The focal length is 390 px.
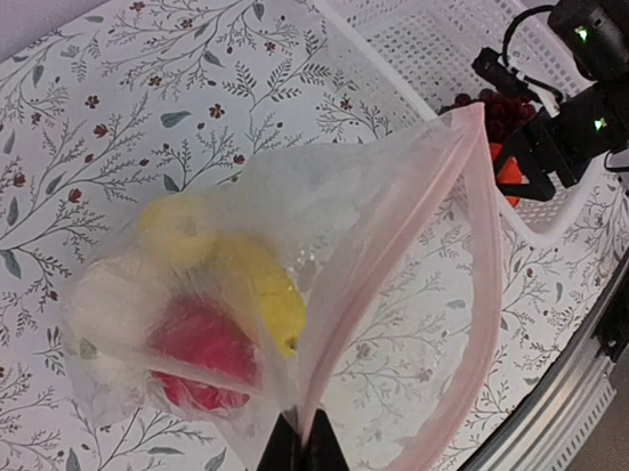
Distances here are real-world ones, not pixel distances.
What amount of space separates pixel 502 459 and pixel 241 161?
453 mm

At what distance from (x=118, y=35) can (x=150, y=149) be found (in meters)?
0.165

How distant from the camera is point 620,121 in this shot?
233 millimetres

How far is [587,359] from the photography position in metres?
0.427

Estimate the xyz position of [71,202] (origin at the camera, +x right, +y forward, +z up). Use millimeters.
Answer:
(-243, 336, 32)

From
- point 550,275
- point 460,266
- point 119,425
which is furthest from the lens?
point 550,275

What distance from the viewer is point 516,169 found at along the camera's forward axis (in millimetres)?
330

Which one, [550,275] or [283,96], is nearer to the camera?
[283,96]

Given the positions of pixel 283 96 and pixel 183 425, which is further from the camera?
pixel 283 96

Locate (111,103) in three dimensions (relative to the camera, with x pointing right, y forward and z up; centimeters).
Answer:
(-21.8, 36.4, 14.2)

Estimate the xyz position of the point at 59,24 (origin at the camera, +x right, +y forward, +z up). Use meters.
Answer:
(-0.326, 0.374, 0.271)

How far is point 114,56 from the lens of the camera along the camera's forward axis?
0.374 metres

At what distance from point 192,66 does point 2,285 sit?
0.312 m

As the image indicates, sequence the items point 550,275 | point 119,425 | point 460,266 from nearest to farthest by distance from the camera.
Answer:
point 119,425 < point 460,266 < point 550,275

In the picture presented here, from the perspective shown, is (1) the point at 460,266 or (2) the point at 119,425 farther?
(1) the point at 460,266

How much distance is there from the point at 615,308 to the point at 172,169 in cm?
61.1

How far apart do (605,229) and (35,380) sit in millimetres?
750

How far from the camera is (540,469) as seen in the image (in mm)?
382

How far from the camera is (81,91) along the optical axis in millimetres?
359

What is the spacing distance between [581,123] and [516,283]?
219mm

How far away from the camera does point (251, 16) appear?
0.420 meters

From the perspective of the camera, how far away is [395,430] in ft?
1.173

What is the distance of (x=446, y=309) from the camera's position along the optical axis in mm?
392
